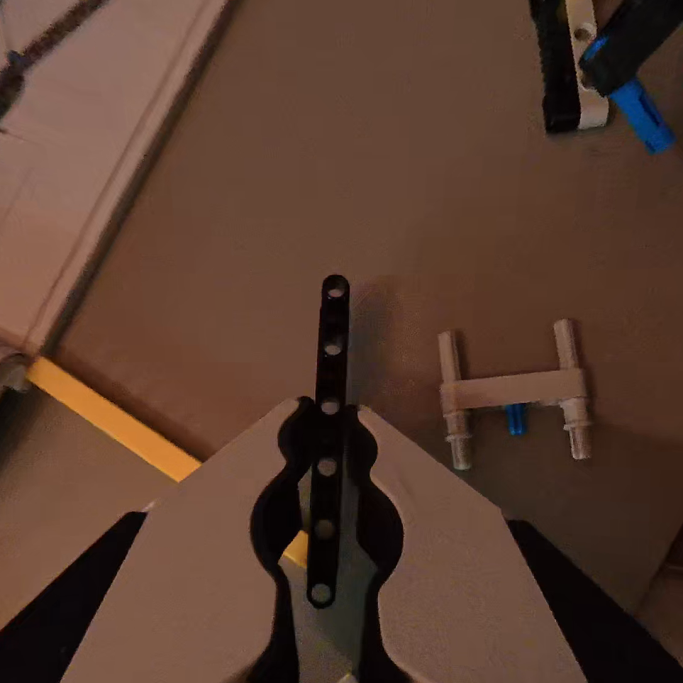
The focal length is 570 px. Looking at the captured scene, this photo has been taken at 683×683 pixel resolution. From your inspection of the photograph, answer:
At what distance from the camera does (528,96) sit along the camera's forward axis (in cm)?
19.8

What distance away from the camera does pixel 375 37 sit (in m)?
0.211

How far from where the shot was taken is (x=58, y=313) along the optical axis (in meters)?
0.180

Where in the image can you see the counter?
(394, 153)

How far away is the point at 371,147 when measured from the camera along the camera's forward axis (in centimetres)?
19.6

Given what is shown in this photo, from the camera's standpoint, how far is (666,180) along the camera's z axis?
0.602ft

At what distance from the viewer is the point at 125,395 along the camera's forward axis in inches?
6.82

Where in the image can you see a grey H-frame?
(515,392)

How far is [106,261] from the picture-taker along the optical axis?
0.625 ft

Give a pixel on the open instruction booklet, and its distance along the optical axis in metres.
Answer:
[11, 79], 0.215 metres

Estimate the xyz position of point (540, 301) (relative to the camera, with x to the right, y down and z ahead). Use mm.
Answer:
(58, -9, 173)

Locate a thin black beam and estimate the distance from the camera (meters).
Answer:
[330,440], 0.143 meters

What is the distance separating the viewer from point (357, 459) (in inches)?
4.88

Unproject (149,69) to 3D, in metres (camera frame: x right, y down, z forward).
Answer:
(-0.063, -0.084, 0.211)
